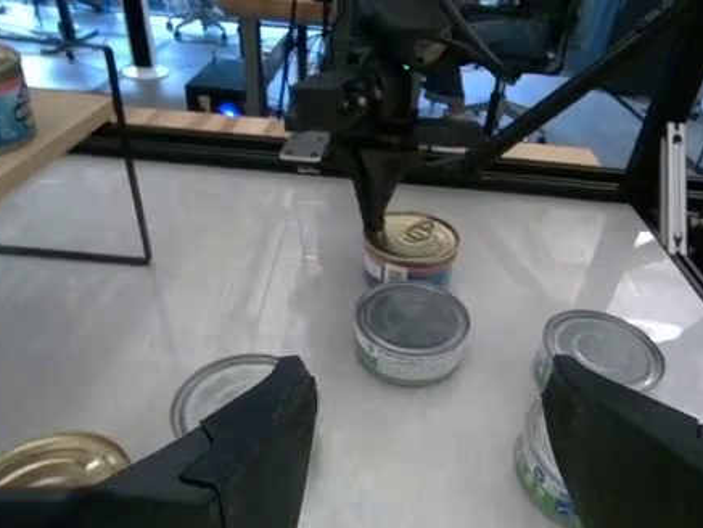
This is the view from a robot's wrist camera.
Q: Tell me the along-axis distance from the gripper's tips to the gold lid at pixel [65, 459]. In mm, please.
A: 118 millimeters
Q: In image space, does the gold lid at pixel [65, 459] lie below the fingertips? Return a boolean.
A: true
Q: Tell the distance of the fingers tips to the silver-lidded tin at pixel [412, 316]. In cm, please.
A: 27.9 centimeters
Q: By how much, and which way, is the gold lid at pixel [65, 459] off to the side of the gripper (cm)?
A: left: 16.8 centimeters
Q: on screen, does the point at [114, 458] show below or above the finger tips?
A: below
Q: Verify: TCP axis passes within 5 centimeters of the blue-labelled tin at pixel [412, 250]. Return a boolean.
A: false
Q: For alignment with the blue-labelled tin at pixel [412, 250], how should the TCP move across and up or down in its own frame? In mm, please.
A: right: 16 millimeters and down: 60 millimeters
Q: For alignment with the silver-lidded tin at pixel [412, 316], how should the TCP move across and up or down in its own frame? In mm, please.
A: right: 13 millimeters and down: 92 millimeters
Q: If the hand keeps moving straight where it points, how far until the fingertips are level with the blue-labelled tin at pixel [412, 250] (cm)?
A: 33.2 centimeters
